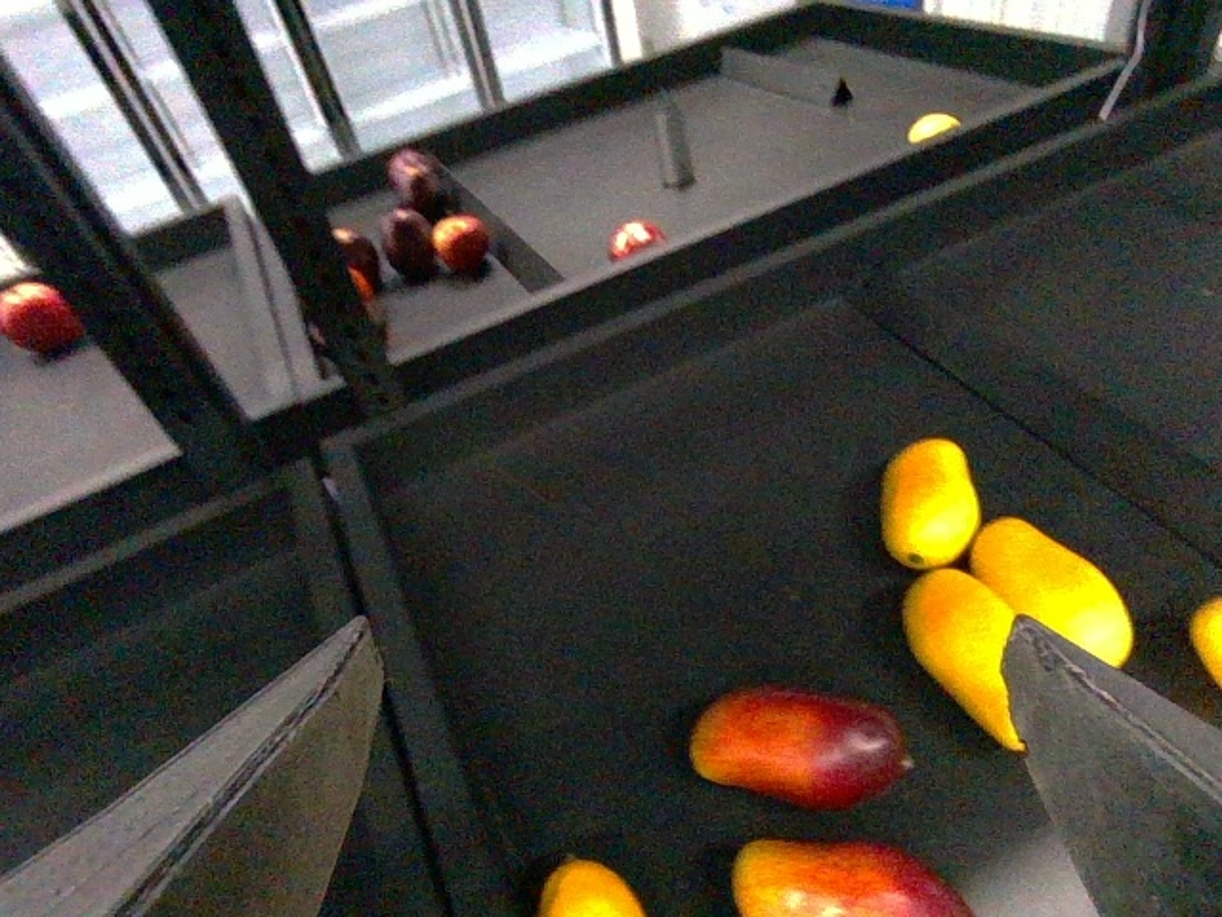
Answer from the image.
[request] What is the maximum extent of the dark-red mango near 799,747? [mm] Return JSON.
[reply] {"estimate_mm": 121}
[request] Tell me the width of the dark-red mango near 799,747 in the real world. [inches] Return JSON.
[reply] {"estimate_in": 2.4}
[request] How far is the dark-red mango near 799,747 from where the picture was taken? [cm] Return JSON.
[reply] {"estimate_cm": 41.9}
